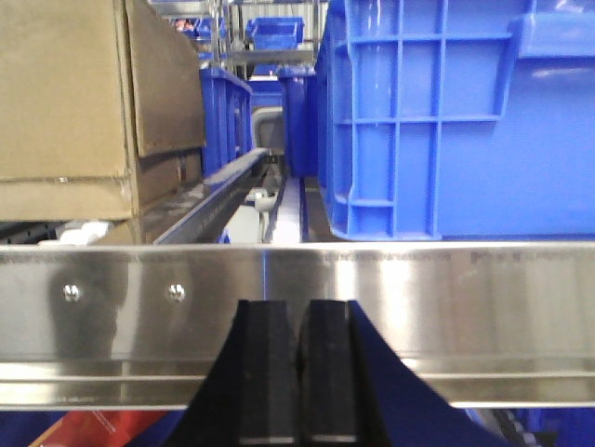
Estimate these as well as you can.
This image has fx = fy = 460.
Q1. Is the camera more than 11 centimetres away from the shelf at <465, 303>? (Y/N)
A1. Y

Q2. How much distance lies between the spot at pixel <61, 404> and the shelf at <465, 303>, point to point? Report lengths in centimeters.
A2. Straight line: 23.0 centimetres.

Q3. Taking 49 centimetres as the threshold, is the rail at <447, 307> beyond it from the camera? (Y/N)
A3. N

